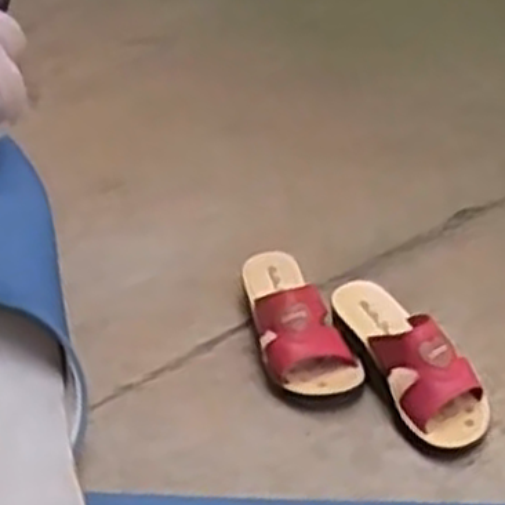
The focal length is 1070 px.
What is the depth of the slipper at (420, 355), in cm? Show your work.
Opposite edges: (363, 279), (470, 448)
Physical size across the view: about 19.8 cm
Size in pixels = sqrt((470 - 363)^2 + (448 - 279)^2) = 200 px
Depth = focal length * physical size / size in pixels = 1070 * 19.8 / 200 = 105.9 cm
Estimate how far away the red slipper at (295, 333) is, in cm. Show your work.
Opposite edges: (249, 256), (329, 397)
Physical size across the view: about 16.9 cm
Size in pixels = sqrt((329 - 249)^2 + (397 - 256)^2) = 162 px
Depth = focal length * physical size / size in pixels = 1070 * 16.9 / 162 = 111.6 cm
